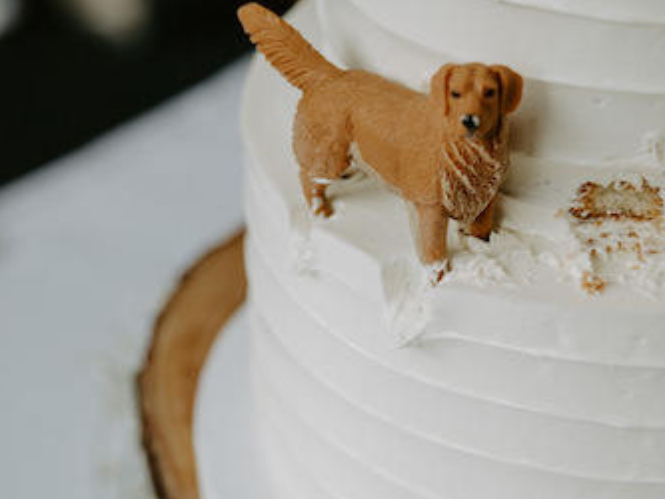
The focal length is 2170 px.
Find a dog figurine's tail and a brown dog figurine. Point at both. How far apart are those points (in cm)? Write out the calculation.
Dog figurine's tail: pixel (286, 48), depth ≈ 61.4 cm
Brown dog figurine: pixel (398, 132), depth ≈ 59.0 cm
Offset in the image plane ≈ 4.1 cm
Depth offset = 61.4 - 59.0 = 2.4 cm
Distance = √(offset in the image plane² + depth offset²) = √(4.1² + 2.4²) = 4.8 cm
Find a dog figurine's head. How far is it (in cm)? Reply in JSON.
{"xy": [478, 96], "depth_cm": 56.1}
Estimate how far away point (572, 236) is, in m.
0.604
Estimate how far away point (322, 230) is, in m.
0.618
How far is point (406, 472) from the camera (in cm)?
63.6
